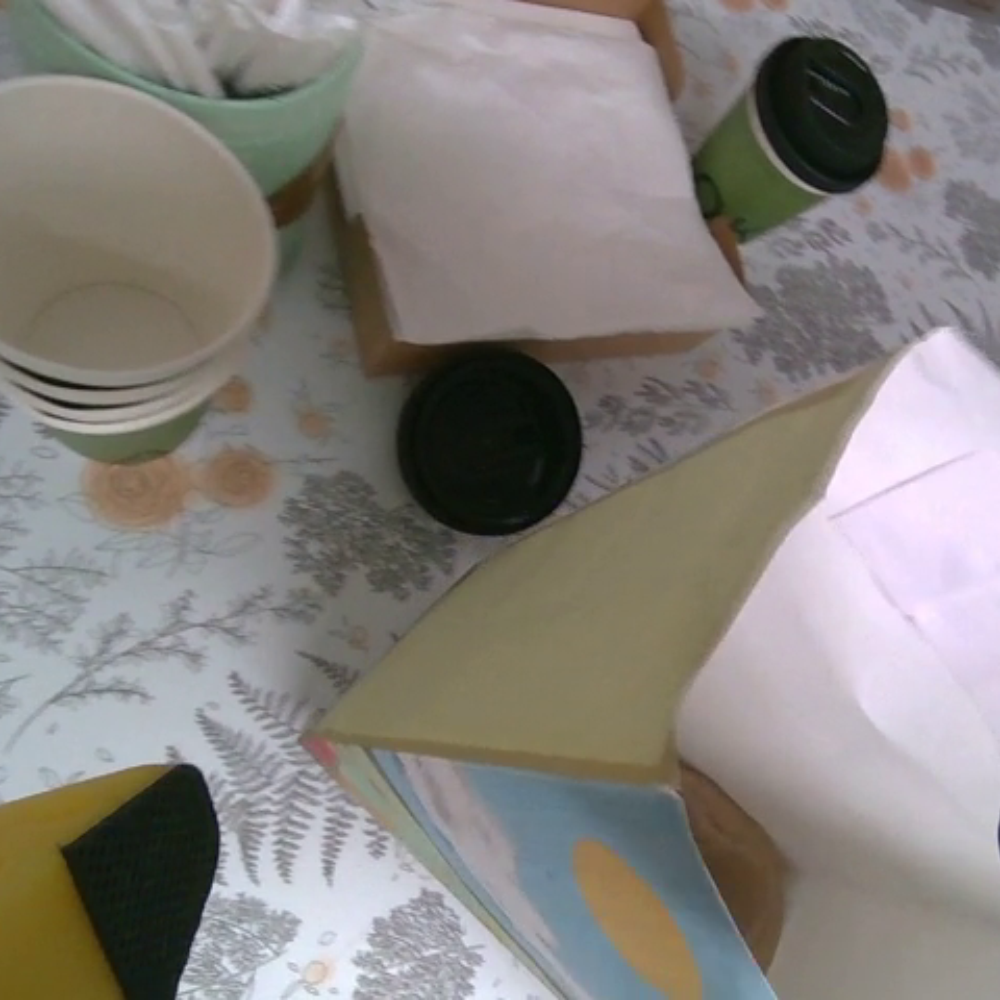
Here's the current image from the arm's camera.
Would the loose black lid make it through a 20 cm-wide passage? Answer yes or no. Yes.
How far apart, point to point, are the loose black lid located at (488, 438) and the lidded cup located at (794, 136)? 22.3 cm.
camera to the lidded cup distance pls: 41.9 cm.
